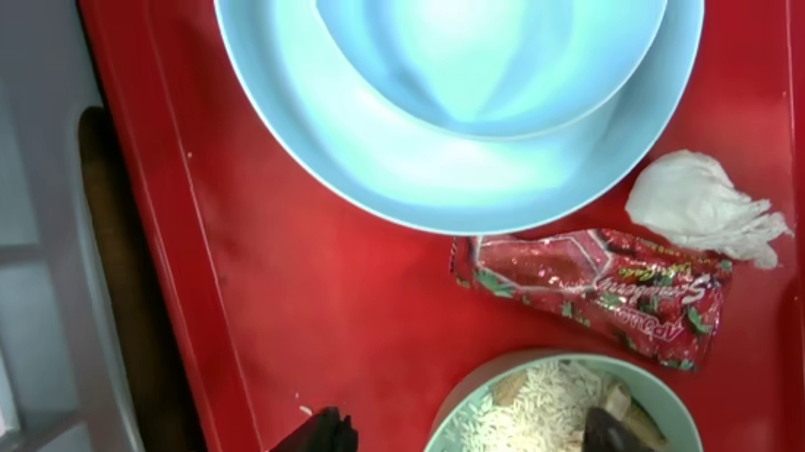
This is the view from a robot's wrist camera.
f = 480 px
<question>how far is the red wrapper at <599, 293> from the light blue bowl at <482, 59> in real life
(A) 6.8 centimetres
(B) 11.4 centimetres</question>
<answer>B</answer>
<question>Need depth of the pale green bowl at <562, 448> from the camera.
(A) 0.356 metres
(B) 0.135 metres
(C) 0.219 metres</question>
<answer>C</answer>
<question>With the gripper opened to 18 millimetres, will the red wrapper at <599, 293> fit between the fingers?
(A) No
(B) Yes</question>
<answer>A</answer>
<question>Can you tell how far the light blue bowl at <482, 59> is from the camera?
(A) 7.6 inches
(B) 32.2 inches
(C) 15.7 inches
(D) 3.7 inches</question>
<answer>A</answer>
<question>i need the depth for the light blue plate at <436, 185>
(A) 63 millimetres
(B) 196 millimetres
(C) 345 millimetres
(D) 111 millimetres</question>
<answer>B</answer>
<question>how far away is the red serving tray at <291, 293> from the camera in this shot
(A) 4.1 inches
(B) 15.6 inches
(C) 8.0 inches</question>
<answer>C</answer>
